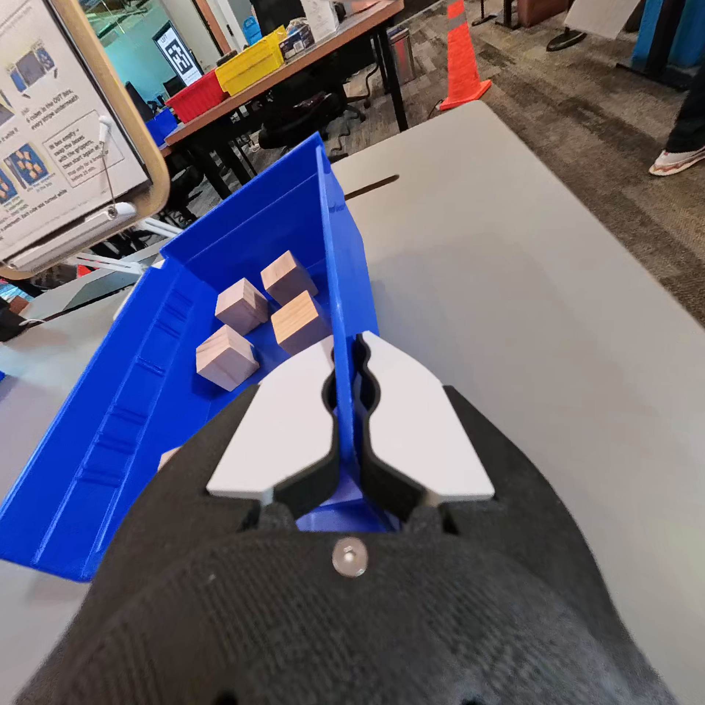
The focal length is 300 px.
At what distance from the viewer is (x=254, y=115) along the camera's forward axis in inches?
58.56

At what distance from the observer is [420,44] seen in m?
3.917

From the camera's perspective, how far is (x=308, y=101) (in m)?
1.833

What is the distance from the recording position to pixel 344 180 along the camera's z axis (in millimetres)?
502

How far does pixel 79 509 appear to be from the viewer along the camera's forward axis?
0.616 feet

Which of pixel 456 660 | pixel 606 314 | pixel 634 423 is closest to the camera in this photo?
pixel 456 660

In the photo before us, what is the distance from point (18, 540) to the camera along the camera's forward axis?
0.534 feet

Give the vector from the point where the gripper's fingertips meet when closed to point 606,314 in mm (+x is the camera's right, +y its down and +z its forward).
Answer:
(173, -19, 55)

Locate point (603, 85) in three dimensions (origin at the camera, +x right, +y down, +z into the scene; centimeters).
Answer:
(143.0, -152.2, 168.6)

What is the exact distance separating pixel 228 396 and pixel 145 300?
12.0 cm

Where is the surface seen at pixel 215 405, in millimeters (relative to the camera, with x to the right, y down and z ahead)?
(-133, 51, 287)

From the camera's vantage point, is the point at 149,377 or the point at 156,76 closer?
the point at 149,377

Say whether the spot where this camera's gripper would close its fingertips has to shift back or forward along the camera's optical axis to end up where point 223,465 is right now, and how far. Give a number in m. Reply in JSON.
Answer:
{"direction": "back", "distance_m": 0.076}

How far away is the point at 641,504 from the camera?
141 millimetres

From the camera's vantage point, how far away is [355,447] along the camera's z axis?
0.098 meters

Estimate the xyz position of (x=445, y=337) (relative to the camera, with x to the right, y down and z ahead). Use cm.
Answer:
(7.6, -1.2, 23.9)

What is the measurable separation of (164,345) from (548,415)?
1.031 ft

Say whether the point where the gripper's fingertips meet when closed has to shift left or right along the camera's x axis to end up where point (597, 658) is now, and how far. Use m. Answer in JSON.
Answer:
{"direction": "right", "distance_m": 0.034}

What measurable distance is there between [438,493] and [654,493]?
0.152 metres

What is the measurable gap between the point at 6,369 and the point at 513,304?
0.895 meters

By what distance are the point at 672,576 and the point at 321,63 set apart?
1.890 m

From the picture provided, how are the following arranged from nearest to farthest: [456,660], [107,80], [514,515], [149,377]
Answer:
[456,660] < [514,515] < [149,377] < [107,80]

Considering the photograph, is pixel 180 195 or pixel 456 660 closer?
pixel 456 660

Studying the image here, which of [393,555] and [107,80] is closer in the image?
[393,555]

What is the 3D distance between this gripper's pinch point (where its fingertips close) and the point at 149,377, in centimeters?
20.8

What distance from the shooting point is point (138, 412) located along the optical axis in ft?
0.781

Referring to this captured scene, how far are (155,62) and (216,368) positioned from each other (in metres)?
7.283
